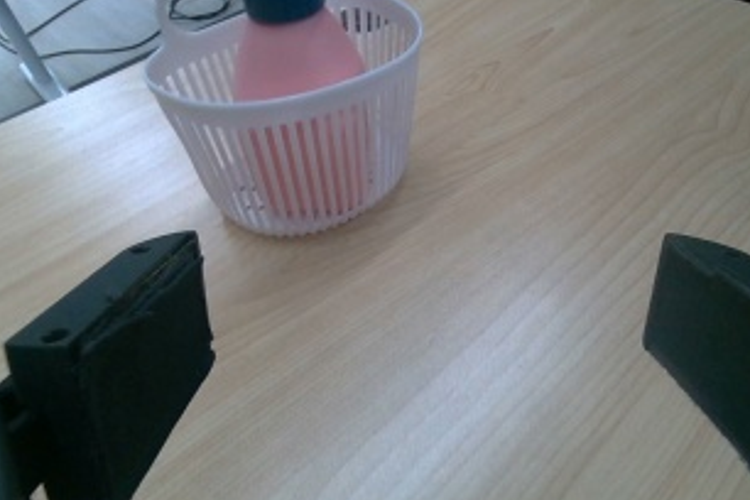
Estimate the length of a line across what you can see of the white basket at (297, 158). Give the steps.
True span ≈ 12.8 cm
Opposite edges: (158, 101), (413, 114)
Span in pixels = √((413 − 158)² + (114 − 101)²) = 255 px
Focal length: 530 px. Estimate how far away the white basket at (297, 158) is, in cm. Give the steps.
Distance from the camera = focal length × true span ÷ span in pixels = 530 × 12.8 ÷ 255 = 26.6 cm
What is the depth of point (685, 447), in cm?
22.8
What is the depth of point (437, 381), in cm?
25.2
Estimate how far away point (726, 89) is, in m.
0.386
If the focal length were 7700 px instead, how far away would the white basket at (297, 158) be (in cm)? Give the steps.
Distance from the camera = focal length × true span ÷ span in pixels = 7700 × 12.8 ÷ 255 = 386.5 cm
